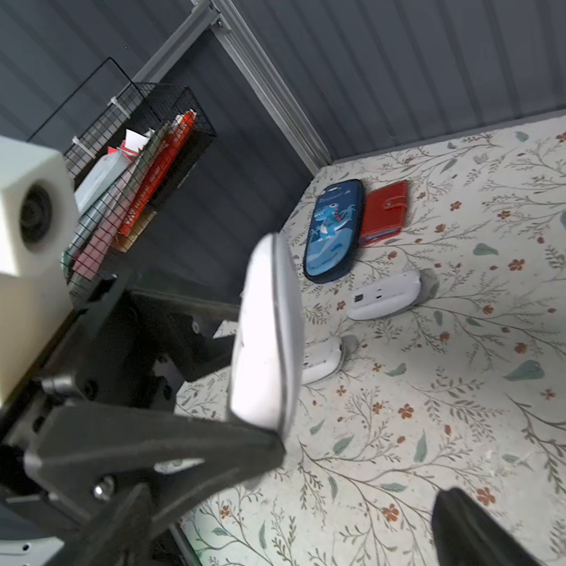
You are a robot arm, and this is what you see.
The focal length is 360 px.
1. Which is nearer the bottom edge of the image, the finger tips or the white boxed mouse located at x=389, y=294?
The finger tips are nearer the bottom of the image than the white boxed mouse located at x=389, y=294.
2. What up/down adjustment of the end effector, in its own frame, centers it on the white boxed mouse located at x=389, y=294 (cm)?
It's 11.1cm down.
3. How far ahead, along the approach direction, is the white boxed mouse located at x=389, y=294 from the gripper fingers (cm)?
Around 36.2cm forward.
